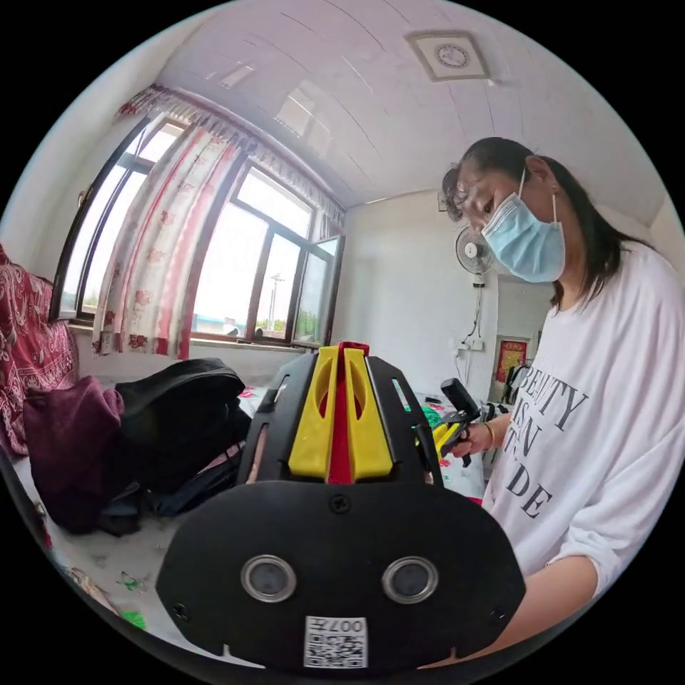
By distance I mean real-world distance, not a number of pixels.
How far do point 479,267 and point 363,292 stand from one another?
4.759ft

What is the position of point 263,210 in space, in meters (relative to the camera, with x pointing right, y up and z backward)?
(-1.016, 1.719, -2.043)

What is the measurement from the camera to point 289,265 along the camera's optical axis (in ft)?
8.397

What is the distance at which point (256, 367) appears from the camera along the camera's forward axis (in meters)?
2.125

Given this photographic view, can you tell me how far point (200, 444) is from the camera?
48.0 centimetres

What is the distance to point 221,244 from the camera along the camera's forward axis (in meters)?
1.711

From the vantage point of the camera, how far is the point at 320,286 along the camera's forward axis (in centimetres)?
262.8

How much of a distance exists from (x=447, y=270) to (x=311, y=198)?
1.986m

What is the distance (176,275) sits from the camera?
120.2 cm

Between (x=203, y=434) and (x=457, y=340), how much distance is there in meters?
2.206

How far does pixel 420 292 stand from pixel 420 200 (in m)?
1.335

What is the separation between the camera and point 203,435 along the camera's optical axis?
1.602 ft

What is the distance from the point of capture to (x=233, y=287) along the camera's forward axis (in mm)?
1953

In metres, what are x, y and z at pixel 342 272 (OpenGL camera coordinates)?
(-0.041, 1.077, -2.740)

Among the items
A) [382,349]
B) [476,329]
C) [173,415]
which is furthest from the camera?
[382,349]

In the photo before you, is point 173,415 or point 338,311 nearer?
point 173,415

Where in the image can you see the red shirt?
(341, 428)
